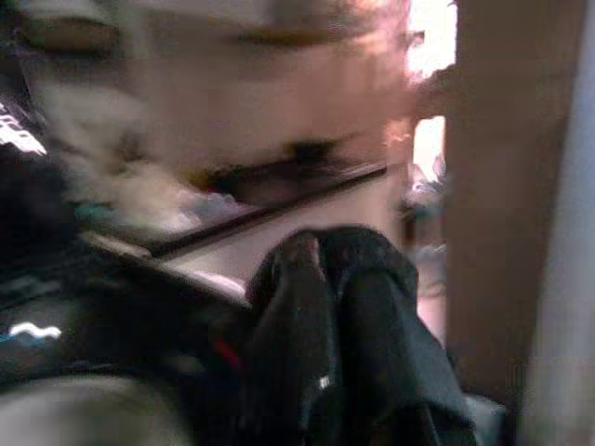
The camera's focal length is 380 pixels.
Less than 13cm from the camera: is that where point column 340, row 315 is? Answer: Yes
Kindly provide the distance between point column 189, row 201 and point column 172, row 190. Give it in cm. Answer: About 4.5cm.
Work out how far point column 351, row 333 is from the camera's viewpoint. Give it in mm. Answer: 65mm or so.
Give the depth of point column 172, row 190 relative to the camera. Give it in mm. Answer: Depth: 896mm.
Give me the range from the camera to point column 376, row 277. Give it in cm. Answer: Looks like 7.3cm.
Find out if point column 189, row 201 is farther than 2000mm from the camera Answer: No
